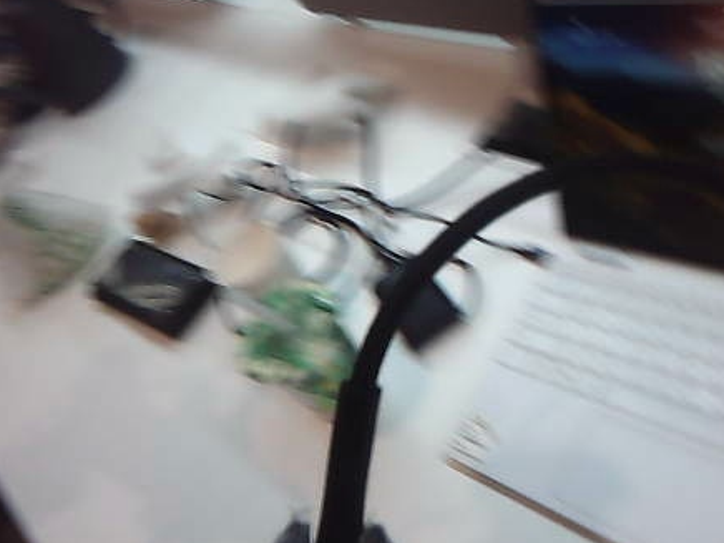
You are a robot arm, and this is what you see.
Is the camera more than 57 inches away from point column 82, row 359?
no
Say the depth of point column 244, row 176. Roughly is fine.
It's about 36 inches away.
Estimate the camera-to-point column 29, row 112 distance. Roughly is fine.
Looks like 53 inches.
